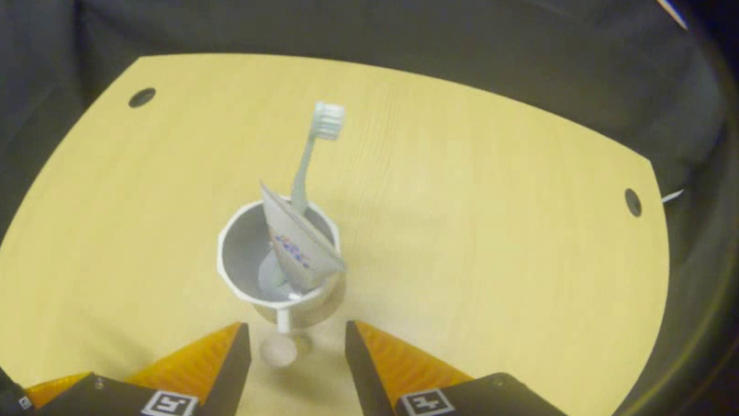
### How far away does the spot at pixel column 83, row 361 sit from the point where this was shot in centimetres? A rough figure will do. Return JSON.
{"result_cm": 18}

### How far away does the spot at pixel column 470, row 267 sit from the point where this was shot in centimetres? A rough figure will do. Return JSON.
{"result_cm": 31}

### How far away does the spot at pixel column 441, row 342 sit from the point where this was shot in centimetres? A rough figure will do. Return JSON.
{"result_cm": 27}

